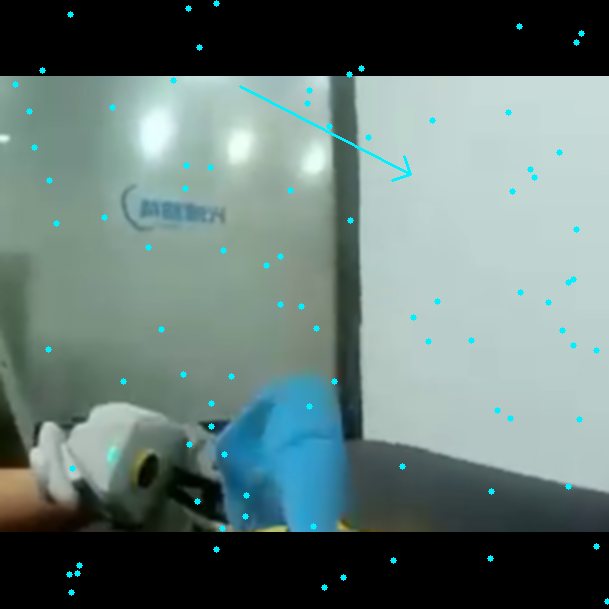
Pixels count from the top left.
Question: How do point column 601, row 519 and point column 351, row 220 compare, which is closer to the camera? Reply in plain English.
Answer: Of point column 351, row 220 and point column 601, row 519, the one nearer the lens is point column 601, row 519.

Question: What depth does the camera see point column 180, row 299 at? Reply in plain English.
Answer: Point column 180, row 299 appears at a camera distance of 105.7 centimeters.

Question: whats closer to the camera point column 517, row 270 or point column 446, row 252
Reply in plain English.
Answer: Depth-wise, of point column 517, row 270 and point column 446, row 252, the nearer is point column 517, row 270.

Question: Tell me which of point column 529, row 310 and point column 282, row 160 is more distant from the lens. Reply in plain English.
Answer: Of point column 529, row 310 and point column 282, row 160, the more distant from the viewpoint is point column 282, row 160.

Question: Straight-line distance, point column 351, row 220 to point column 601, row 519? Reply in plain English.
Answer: The direct distance between point column 351, row 220 and point column 601, row 519 works out to 93.6 centimeters.

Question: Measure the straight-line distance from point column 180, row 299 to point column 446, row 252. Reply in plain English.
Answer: The real-world distance between point column 180, row 299 and point column 446, row 252 is approximately 58.9 centimeters.

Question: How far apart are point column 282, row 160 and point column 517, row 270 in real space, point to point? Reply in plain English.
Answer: The distance of point column 282, row 160 from point column 517, row 270 is about 67.0 centimeters.

